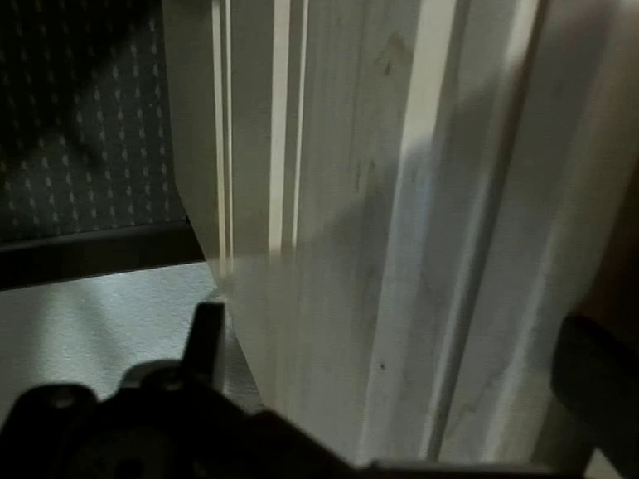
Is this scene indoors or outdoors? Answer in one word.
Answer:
Indoors
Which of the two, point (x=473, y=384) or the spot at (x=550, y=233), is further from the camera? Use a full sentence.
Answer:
Of point (x=473, y=384) and the spot at (x=550, y=233), the one with the larger depth is point (x=473, y=384).
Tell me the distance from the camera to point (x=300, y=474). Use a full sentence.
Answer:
From where the picture was taken, point (x=300, y=474) is about 8.4 cm away.
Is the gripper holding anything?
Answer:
Nothing clearly visible
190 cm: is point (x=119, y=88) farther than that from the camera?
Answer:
No.
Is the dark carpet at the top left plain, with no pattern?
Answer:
No, it has a pattern of small light marks.
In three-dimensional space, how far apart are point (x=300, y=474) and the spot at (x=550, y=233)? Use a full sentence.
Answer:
The distance of point (x=300, y=474) from the spot at (x=550, y=233) is about 9.4 cm.
